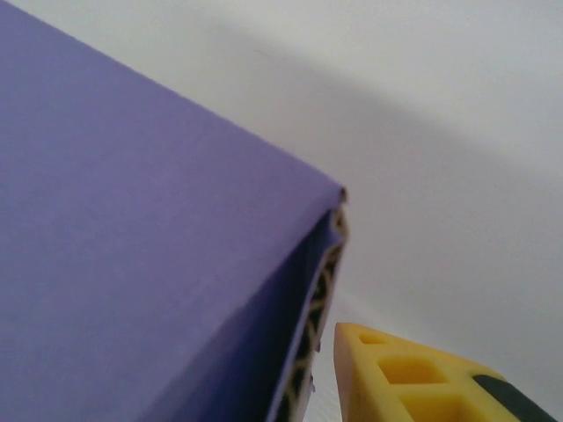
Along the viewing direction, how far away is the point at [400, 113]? ~10.8 inches
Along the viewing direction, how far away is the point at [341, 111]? ~11.1 inches
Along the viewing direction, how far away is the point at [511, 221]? ~9.2 inches
